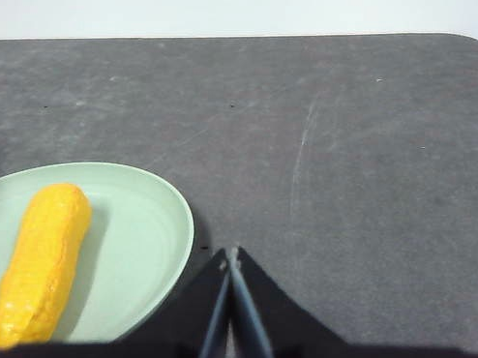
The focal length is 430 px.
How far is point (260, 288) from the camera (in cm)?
10.1
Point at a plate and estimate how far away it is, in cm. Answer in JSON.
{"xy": [134, 253], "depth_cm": 30.4}
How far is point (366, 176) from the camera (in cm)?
38.1
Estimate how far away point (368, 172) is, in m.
0.39
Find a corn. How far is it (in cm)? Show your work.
Location: (37, 280)
Edge pixels: (12, 259), (72, 277)
Span in the image = √((72 - 12)² + (277 - 259)²) = 63 px
Real span ≈ 3.5 cm
Depth = focal length × real span / span in the image = 430 × 3.5 / 63 = 23.9 cm
